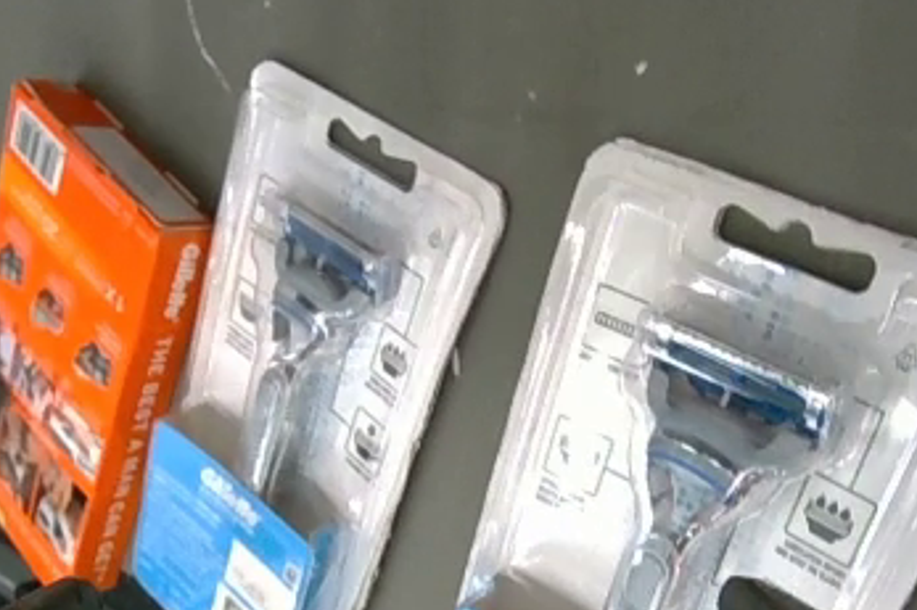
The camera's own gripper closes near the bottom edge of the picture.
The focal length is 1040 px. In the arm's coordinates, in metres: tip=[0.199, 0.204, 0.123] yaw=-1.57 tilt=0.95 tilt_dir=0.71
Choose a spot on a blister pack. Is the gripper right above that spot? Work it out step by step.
Blister pack: pixel (765, 389)
Spot straight below the gripper: (724, 484)
Gap right in the image ≈ 0.004 m
Gap up in the image ≈ 0.020 m
Image right, in the arm's axes = (cos(yaw), sin(yaw)) = (cos(-1.57), sin(-1.57)) = (0.001, -1.000)
Image up, in the arm's axes = (-sin(yaw), cos(yaw)) = (1.000, 0.001)
Move = gap right · image right + gap up · image up = 0.004 · (0.001, -1.000) + 0.020 · (1.000, 0.001) = (0.020, -0.004) m
Goal = tip + move = (0.199, 0.204) + (0.020, -0.004) = (0.219, 0.200) m
Length of the move = √(0.020² + (-0.004)²) = 0.02040 m
Lined up (within 0.02 m)? 0.02040 ≥ 0.02, so no
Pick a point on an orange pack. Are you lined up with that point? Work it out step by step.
Orange pack: pixel (101, 244)
Spot straight below the gripper: (724, 484)
Gap right in the image ≈ -0.219 m
Gap up in the image ≈ 0.048 m
Image right, in the arm's axes = (cos(yaw), sin(yaw)) = (cos(-1.57), sin(-1.57)) = (0.001, -1.000)
Image up, in the arm's axes = (-sin(yaw), cos(yaw)) = (1.000, 0.001)
Move = gap right · image right + gap up · image up = -0.219 · (0.001, -1.000) + 0.048 · (1.000, 0.001) = (0.048, 0.219) m
Goal = tip + move = (0.199, 0.204) + (0.048, 0.219) = (0.247, 0.423) m
Length of the move = √(0.048² + 0.219²) = 0.224 m
Lined up (within 0.02 m)? 0.224 ≥ 0.02, so no
